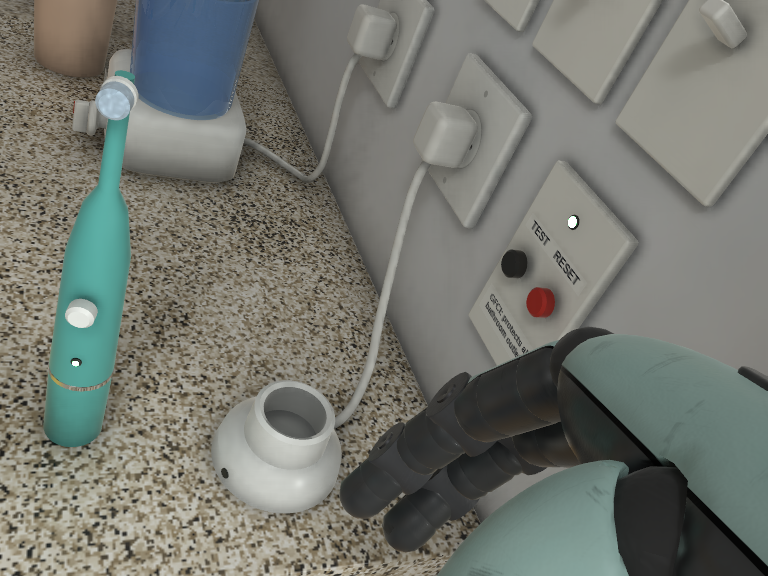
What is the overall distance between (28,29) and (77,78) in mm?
99

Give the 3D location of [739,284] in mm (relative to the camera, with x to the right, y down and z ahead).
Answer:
(144, -1, 281)

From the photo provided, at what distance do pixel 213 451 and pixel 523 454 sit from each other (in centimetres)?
27.2

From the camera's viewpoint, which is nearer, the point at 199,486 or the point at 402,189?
the point at 199,486

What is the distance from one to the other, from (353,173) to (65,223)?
0.25 metres

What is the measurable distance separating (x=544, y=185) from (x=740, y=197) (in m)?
0.11

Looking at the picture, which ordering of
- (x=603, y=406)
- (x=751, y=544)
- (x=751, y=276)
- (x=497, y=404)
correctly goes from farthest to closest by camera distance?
(x=751, y=276) > (x=497, y=404) > (x=603, y=406) > (x=751, y=544)

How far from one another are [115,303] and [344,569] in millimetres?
183

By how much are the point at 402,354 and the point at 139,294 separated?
19.1 centimetres

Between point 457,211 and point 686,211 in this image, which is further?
point 457,211

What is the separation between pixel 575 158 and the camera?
37.1 cm

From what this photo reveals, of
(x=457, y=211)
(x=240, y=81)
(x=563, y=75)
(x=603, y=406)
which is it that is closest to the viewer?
(x=603, y=406)

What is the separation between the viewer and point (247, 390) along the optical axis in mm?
436

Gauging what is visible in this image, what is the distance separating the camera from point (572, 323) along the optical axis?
1.165ft

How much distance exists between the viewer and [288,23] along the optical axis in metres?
0.82

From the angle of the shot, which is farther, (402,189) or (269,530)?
(402,189)

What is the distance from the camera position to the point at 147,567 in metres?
0.33

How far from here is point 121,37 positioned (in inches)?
29.80

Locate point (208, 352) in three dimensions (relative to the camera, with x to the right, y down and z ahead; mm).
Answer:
(-114, 42, 449)

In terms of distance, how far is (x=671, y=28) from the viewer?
1.050 ft

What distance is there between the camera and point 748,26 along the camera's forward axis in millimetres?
278

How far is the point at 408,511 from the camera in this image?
0.17 meters

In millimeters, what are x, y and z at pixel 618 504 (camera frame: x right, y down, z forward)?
(25, 23, 75)
